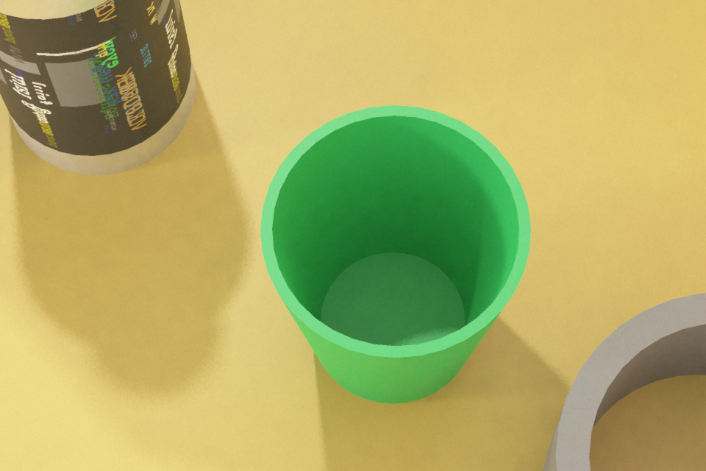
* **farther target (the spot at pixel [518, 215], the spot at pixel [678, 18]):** the spot at pixel [678, 18]
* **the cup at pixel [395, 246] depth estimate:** 53.9cm
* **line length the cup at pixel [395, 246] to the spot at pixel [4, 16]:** 13.8cm
